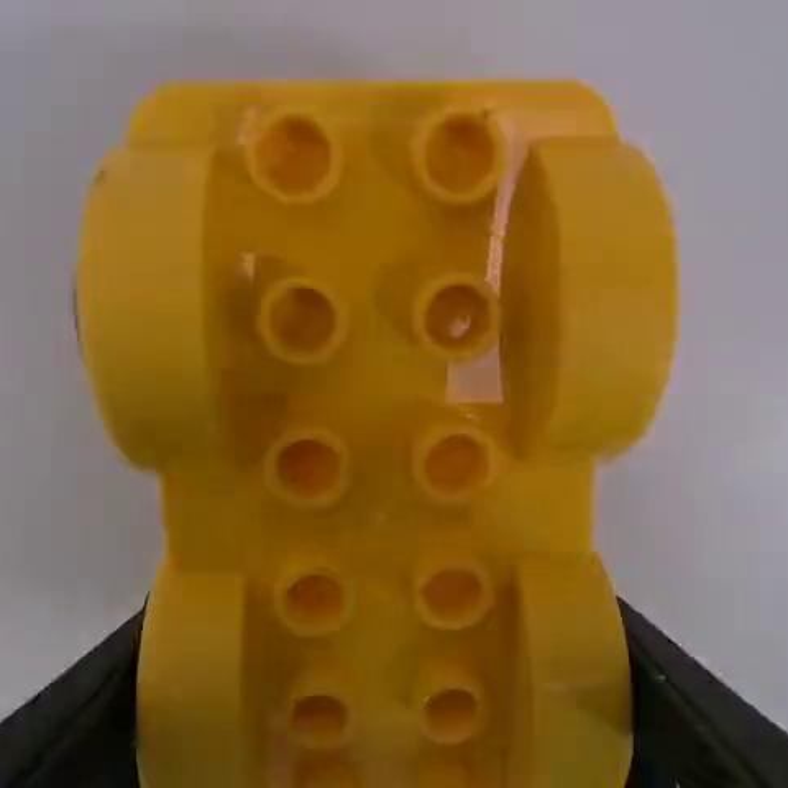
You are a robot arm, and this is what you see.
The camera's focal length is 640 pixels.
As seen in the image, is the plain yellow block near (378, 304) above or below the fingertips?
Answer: above
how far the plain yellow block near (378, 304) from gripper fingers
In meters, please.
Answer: 0.051
